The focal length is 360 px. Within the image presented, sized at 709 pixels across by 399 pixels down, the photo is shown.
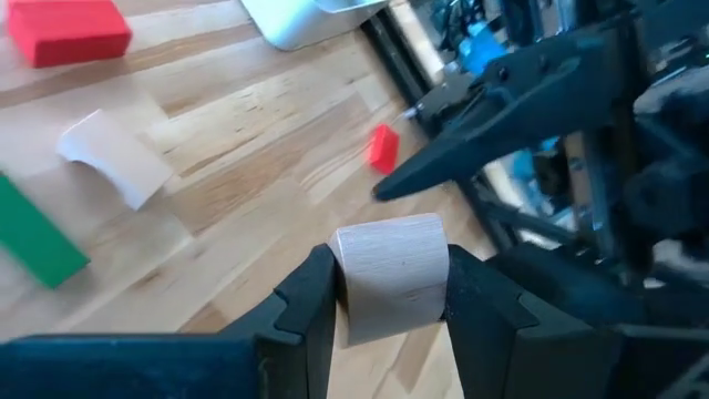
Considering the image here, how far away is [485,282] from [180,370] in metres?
0.07

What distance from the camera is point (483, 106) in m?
0.14

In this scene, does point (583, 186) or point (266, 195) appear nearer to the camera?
point (583, 186)

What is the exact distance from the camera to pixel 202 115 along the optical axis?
0.31m

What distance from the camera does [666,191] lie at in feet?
0.39

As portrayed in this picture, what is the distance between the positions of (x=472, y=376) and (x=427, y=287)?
0.92 inches

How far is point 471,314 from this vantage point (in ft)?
0.26

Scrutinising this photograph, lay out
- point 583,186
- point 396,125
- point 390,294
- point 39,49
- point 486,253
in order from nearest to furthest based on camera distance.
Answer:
point 390,294 → point 583,186 → point 39,49 → point 396,125 → point 486,253

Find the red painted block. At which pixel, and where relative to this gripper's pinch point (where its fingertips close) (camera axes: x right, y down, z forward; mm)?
(64, 29), offset (-202, -133, 124)

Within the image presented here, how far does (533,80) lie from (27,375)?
143mm

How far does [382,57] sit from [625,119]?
0.46 m

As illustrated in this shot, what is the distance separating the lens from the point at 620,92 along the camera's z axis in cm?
11.7

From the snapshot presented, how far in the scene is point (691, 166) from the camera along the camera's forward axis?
11.5 cm

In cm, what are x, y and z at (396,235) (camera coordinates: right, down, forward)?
(1.0, 0.9, 9.5)

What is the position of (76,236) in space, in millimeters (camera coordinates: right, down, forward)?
(-181, 22, 230)

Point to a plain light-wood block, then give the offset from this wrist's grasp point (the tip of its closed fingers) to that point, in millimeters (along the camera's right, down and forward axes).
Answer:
[390, 276], offset (-1, 0, -18)

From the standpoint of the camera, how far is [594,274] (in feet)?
0.46

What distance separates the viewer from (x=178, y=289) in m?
0.26

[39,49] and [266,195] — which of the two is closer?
[39,49]
